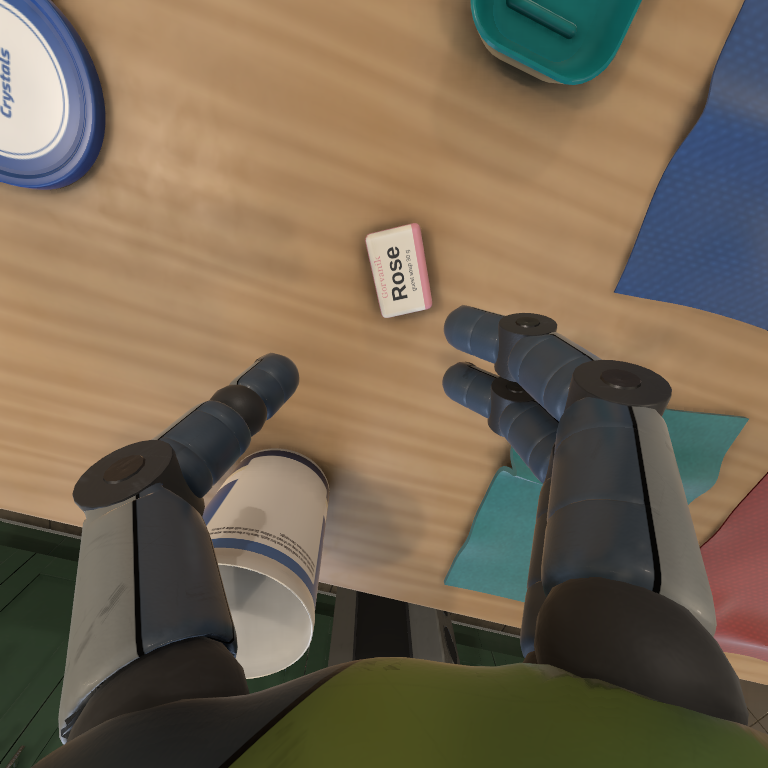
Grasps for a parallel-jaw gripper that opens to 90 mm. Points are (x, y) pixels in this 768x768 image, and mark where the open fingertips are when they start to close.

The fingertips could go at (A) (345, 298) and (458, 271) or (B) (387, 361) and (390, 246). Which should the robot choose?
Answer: A

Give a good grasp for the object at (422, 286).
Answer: [[358, 281], [439, 262]]

